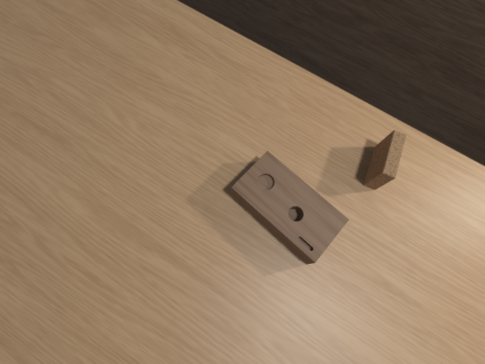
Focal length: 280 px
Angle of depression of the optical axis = 71°
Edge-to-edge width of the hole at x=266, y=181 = 0.02 metres
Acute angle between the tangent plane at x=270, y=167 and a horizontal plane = 0°
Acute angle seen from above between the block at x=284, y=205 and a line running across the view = 43°
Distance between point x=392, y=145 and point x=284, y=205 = 0.14 metres
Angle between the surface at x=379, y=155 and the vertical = 0°
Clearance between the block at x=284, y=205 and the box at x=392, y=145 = 0.06 metres
